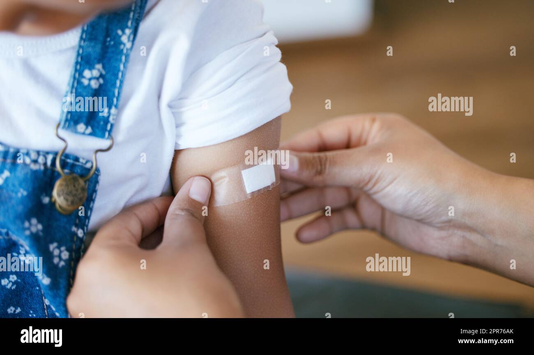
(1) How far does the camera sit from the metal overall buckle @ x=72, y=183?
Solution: roughly 409 millimeters
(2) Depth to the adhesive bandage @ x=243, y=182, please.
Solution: roughly 456 millimeters
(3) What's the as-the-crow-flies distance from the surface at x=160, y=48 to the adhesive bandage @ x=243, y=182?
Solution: roughly 100 millimeters
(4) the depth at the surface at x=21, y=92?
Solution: roughly 405 millimeters
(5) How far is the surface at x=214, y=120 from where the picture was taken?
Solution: roughly 439 millimeters
